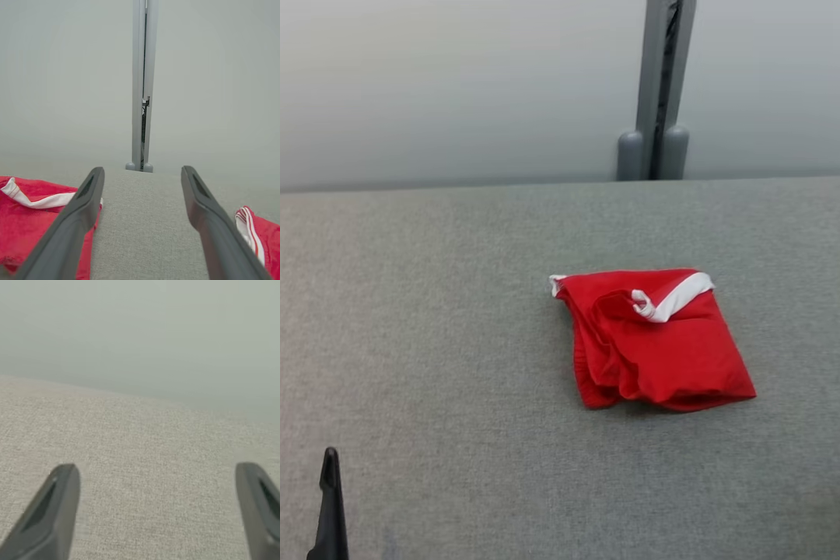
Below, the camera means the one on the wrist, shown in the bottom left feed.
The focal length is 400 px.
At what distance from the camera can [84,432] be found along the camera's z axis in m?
0.378

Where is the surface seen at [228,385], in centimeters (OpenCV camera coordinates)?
(17.0, -6.7, 76.5)

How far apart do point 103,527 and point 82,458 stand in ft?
0.272

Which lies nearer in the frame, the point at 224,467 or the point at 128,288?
the point at 224,467

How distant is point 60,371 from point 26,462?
48.0cm

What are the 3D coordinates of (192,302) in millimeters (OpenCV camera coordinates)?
(93, -207, 701)

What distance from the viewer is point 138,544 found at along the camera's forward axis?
0.255 m

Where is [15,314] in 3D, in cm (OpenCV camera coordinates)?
(-22.4, -19.1, 73.4)

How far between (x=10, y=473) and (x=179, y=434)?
6.56 inches

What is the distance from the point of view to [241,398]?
2.546 ft

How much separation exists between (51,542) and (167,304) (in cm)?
66.7

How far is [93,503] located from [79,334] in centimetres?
51.2

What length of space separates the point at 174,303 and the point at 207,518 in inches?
19.83

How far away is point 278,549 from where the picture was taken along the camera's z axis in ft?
0.248

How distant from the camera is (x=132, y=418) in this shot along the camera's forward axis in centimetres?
42.1

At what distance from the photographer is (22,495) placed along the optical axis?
284 millimetres

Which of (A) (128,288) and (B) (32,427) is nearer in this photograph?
(B) (32,427)

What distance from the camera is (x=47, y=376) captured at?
0.779 metres

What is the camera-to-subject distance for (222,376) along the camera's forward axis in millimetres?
758

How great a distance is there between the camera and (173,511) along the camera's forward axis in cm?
28.7
